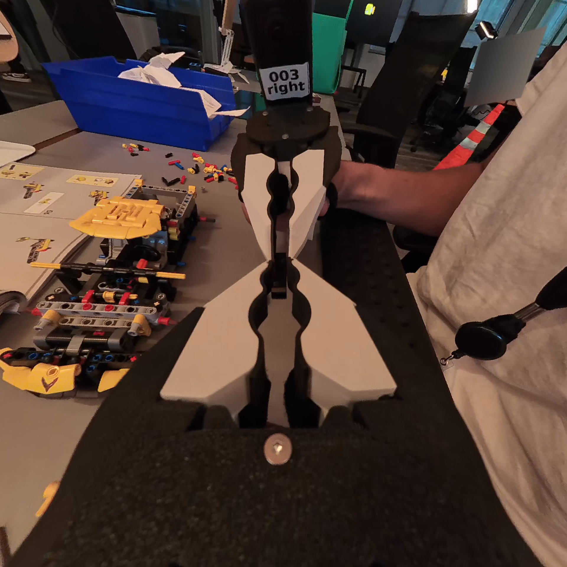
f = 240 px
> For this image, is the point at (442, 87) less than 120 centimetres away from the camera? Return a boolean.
false
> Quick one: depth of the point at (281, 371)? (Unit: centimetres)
That's 20.1 centimetres.
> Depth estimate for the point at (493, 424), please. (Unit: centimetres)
Depth: 18.9 centimetres.
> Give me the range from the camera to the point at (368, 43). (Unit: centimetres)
456.4 centimetres or so.
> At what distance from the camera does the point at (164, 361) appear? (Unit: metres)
0.073 metres.
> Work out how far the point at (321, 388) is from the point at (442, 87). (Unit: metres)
Around 4.141 metres, point to point.
